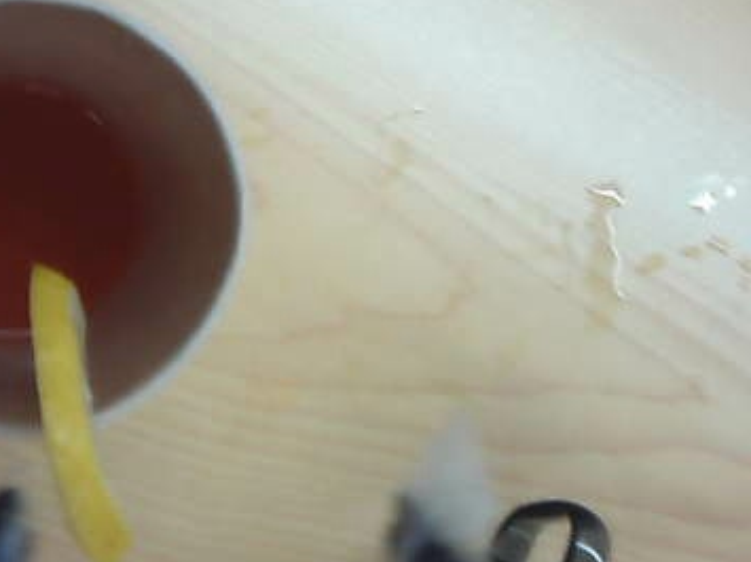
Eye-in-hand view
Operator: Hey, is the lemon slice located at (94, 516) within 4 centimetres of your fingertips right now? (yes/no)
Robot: No
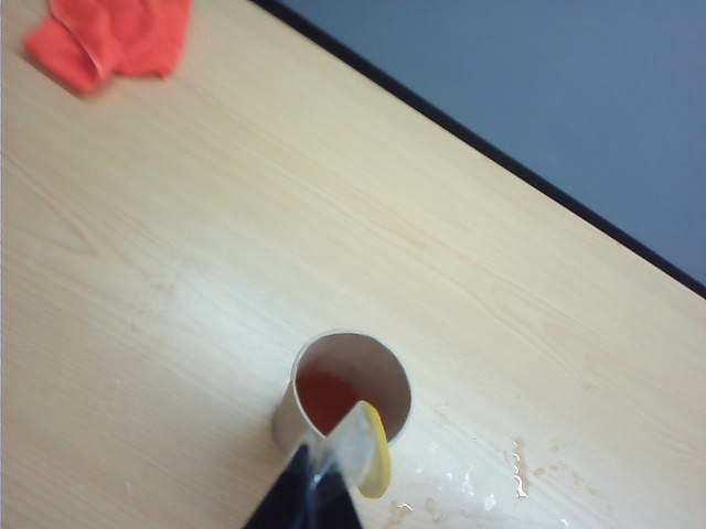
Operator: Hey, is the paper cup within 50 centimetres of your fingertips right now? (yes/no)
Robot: Yes
